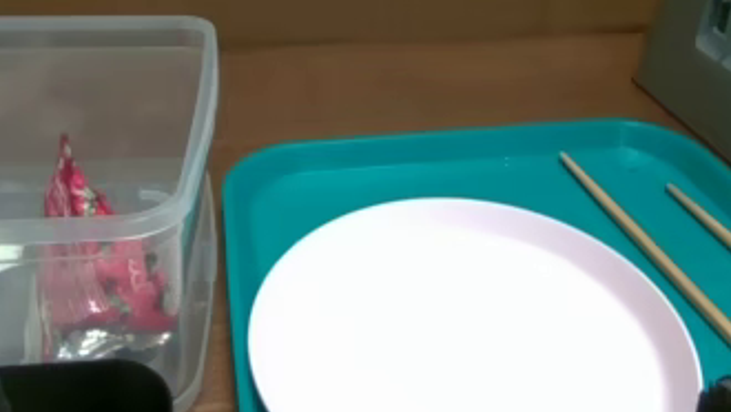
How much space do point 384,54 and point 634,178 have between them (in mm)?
237

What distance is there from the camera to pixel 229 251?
1.194ft

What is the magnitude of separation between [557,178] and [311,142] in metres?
0.153

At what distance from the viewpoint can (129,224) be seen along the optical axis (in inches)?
8.93

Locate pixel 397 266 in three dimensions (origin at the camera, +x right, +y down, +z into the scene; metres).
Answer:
(0.016, 0.029, 0.359)

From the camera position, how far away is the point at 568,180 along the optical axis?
0.443 m

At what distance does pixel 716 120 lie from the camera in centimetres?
48.4

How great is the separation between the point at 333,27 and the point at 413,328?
0.342 metres

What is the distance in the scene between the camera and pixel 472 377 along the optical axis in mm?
309

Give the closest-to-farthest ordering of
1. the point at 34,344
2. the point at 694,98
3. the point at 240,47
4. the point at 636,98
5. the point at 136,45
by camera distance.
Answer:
the point at 34,344 → the point at 136,45 → the point at 694,98 → the point at 636,98 → the point at 240,47

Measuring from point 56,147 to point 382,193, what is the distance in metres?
0.185

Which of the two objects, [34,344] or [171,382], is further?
[171,382]

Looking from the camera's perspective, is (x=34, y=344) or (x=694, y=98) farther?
(x=694, y=98)

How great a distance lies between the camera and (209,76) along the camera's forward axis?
31.8 centimetres

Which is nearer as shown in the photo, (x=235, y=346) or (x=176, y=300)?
(x=176, y=300)

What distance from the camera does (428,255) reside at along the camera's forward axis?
1.200 ft

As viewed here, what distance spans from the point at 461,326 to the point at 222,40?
360 millimetres

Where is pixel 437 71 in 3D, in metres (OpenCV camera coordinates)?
(0.057, -0.107, 0.570)

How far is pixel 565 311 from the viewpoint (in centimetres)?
34.1

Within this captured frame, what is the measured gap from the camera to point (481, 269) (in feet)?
1.187

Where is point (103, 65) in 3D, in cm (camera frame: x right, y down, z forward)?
(-13.6, -7.3, 36.6)

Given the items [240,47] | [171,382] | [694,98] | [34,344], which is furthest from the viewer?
[240,47]

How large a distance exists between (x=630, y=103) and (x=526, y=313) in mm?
267
